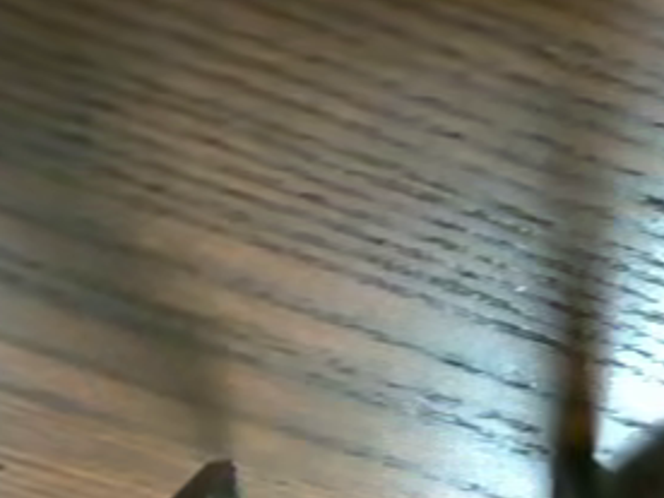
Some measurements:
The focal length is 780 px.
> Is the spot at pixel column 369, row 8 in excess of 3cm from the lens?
yes
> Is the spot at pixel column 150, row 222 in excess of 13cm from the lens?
no
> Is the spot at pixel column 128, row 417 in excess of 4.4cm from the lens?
yes
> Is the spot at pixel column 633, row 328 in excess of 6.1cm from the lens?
yes
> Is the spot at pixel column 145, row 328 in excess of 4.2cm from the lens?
yes
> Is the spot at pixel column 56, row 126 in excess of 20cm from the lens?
no
